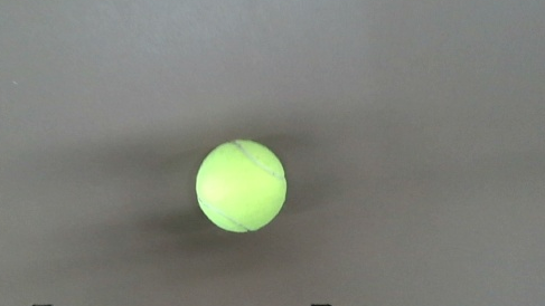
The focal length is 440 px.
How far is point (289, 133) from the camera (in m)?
0.34
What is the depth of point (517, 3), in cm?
32.5
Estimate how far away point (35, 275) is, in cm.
36.1
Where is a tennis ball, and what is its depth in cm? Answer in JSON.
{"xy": [241, 185], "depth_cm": 29.9}
